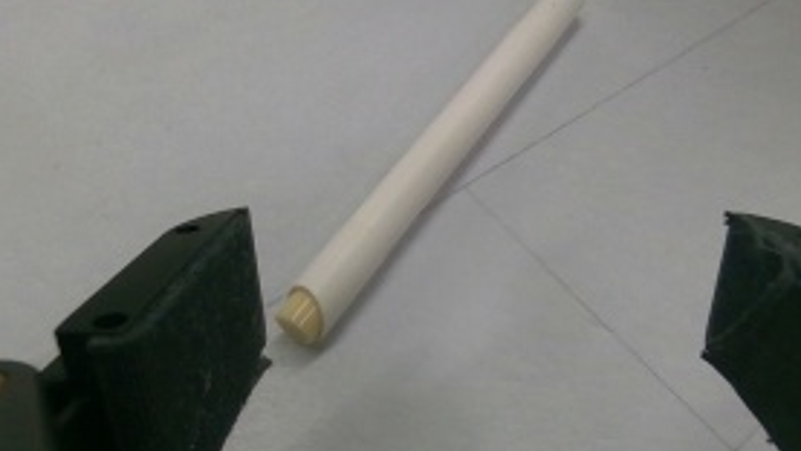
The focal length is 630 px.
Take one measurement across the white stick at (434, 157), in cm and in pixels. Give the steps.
Physical span ≈ 1.3 cm
Opposite edges: (414, 141), (452, 172)
Span in the image = √((452 - 414)² + (172 - 141)²) = 49 px
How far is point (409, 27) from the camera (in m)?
0.20
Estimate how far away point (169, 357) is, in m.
0.08
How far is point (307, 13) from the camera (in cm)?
20.0
